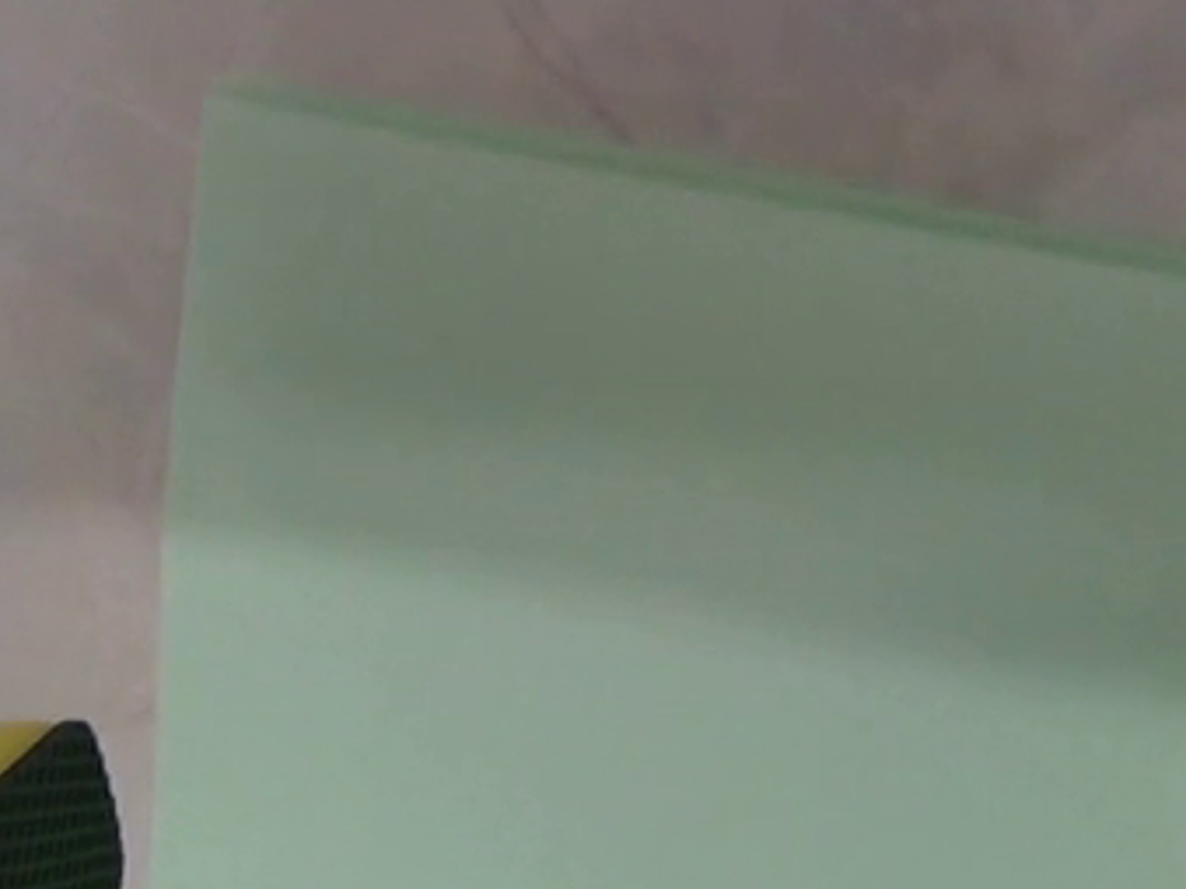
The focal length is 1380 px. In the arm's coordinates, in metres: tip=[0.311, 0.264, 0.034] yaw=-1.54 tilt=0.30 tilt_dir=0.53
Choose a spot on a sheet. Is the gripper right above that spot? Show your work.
Sheet: at (757, 652)
Where the gripper would land: (693, 646)
Error right in the image ≈ 0.005 m
Error up in the image ≈ -0.001 m
Image right, in the arm's axes = (cos(yaw), sin(yaw)) = (cos(-1.54), sin(-1.54)) = (0.031, -1.000)
Image up, in the arm's axes = (-sin(yaw), cos(yaw)) = (1.000, 0.031)
Move = error right × image right + error up × image up = 0.005 × (0.031, -1.000) + (-0.001) × (1.000, 0.031) = (-0.001, -0.005) m
New position = tip + move = (0.311, 0.264) + (-0.001, -0.005) = (0.310, 0.259) m
Length of the move = √((-0.001)² + (-0.005)²) = 0.005 m
Lined up (within 0.02 m)? 0.005 < 0.02, so yes
